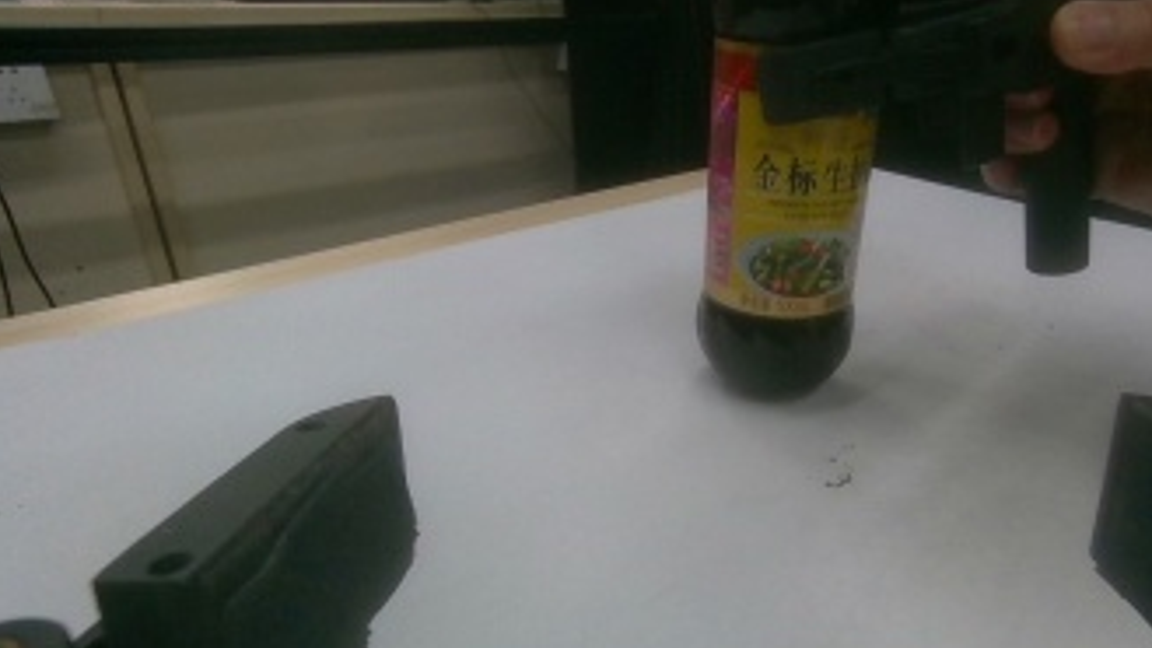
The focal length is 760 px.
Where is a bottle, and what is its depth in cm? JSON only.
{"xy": [786, 169], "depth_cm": 26.5}
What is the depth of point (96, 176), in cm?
122.1
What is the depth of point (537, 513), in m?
0.252
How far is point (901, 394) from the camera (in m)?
0.331
